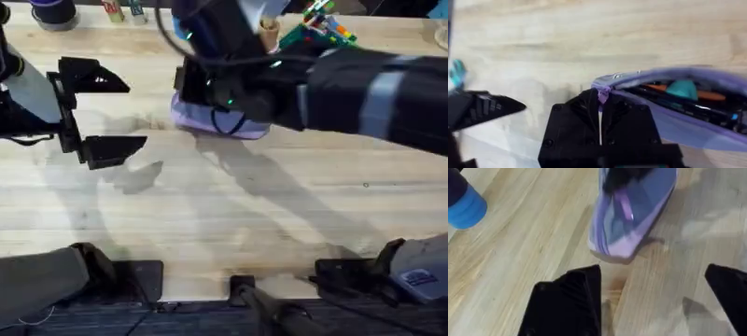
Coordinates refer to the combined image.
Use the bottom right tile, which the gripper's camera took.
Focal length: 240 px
Depth estimate for the blue cylinder seen at x=461, y=206, please.
Close to 39.3 cm.

Would the pouch seen at x=631, y=212 be more than 20 cm from the camera in this shot?
yes

Is it more than 80 cm from the camera to point x=458, y=253?
no

Point x=633, y=335 or point x=491, y=233, which one's closer?
The closer one is point x=633, y=335.

Tell me the distance from the viewpoint to point x=741, y=199.
Its depth is about 36.8 cm.

How far away does point x=485, y=256 sit from the point where this was shot?
Point x=485, y=256 sits about 39.5 cm away.

Which is further into the scene, point x=650, y=265 or point x=557, y=211?
Point x=557, y=211, by depth.

